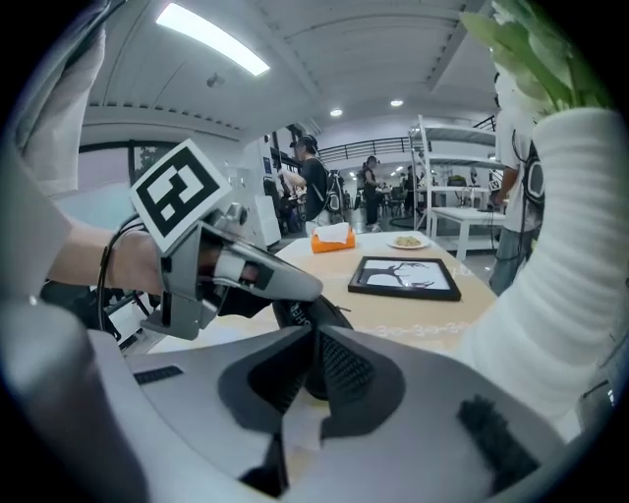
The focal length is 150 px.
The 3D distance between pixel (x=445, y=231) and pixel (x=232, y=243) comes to 349.4 centimetres.
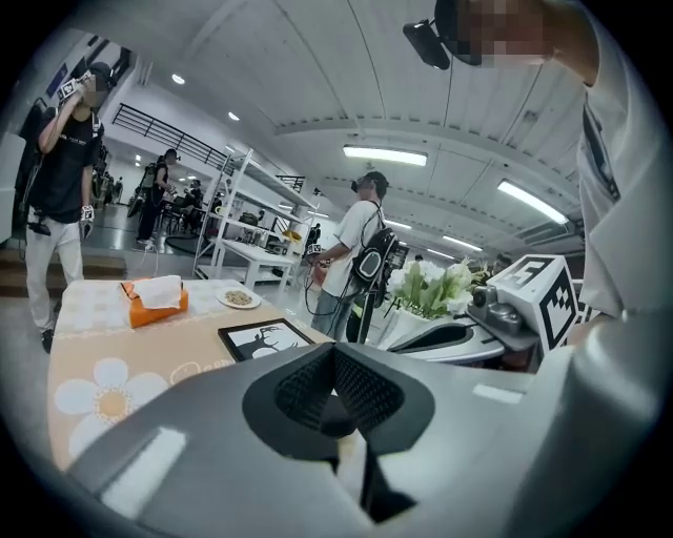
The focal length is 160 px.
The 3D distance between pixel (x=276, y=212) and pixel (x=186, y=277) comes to 189.7 centimetres.
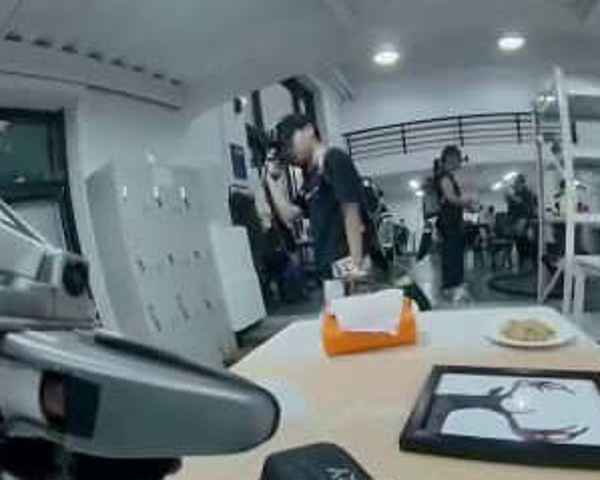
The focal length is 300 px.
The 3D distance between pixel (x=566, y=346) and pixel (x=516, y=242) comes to 422.9 centimetres.
